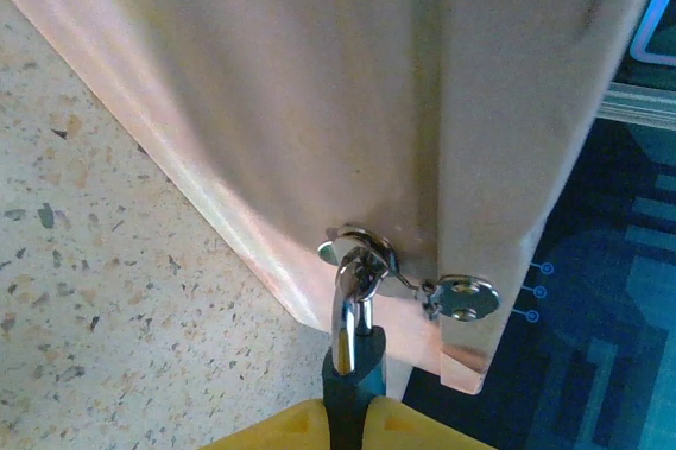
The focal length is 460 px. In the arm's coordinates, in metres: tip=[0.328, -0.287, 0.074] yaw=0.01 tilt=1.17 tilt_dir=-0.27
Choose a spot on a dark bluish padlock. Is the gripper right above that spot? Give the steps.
Dark bluish padlock: pixel (352, 387)
Spot straight below the gripper: (115, 327)
Offset right in the image ≈ 0.000 m
Offset up in the image ≈ 0.014 m, ignoring height (the point only appears below the landing spot because of the viewpoint)
Image right, in the arm's axes = (cos(yaw), sin(yaw)) = (cos(0.01), sin(0.01)) = (1.000, 0.010)
Image up, in the arm's axes = (-sin(yaw), cos(yaw)) = (-0.010, 1.000)
Move = offset right × image right + offset up × image up = 0.000 × (1.000, 0.010) + 0.014 × (-0.010, 1.000) = (0.000, 0.014) m
Target = tip + move = (0.328, -0.287) + (0.000, 0.014) = (0.328, -0.273) m
Length of the move = √(0.000² + 0.014²) = 0.014 m
Lined up (within 0.02 m)? 0.014 < 0.02, so yes
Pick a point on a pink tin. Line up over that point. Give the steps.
Pink tin: pixel (316, 114)
Spot straight below the gripper: (115, 327)
Offset right in the image ≈ 0.017 m
Offset up in the image ≈ 0.057 m
Image right, in the arm's axes = (cos(yaw), sin(yaw)) = (cos(0.01), sin(0.01)) = (1.000, 0.010)
Image up, in the arm's axes = (-sin(yaw), cos(yaw)) = (-0.010, 1.000)
Move = offset right × image right + offset up × image up = 0.017 × (1.000, 0.010) + 0.057 × (-0.010, 1.000) = (0.016, 0.057) m
Target = tip + move = (0.328, -0.287) + (0.016, 0.057) = (0.344, -0.230) m
Length of the move = √(0.016² + 0.057²) = 0.059 m
Lined up before moving (within 0.02 m)? 0.059 ≥ 0.02, so no
